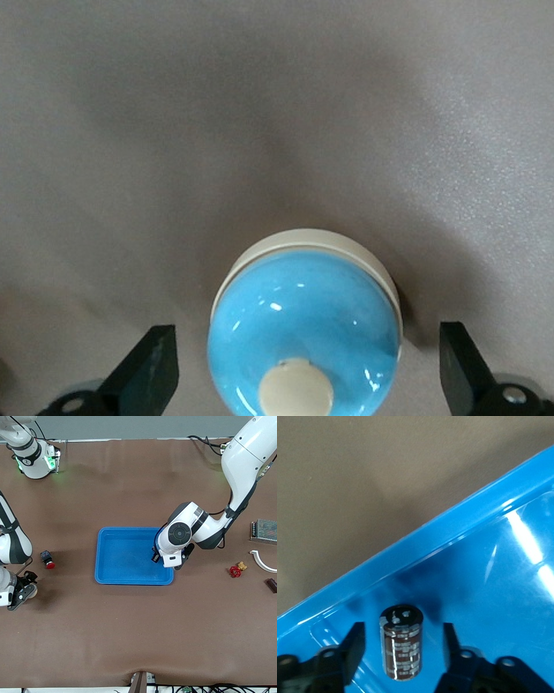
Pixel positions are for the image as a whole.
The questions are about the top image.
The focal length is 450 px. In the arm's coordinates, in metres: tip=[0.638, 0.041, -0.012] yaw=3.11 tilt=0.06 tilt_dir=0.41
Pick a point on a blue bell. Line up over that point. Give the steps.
Blue bell: at (306, 358)
Going straight down, the gripper lands at: (308, 331)
Error right in the picture ≈ 0.005 m
Error up in the picture ≈ 0.017 m (measured in the arm's xy plane; from this camera angle, the point appears below the landing spot)
Picture right, in the arm's axes = (cos(yaw), sin(yaw)) = (cos(3.11), sin(3.11)) = (-1.000, 0.032)
Picture up, in the arm's axes = (-sin(yaw), cos(yaw)) = (-0.032, -1.000)
Move = error right × picture right + error up × picture up = 0.005 × (-1.000, 0.032) + 0.017 × (-0.032, -1.000) = (-0.006, -0.017) m
Goal = tip + move = (0.638, 0.041) + (-0.006, -0.017) = (0.632, 0.024) m
Distance to move = √((-0.006)² + (-0.017)²) = 0.018 m
Lined up before the move (within 0.02 m)? 0.018 < 0.02, so yes
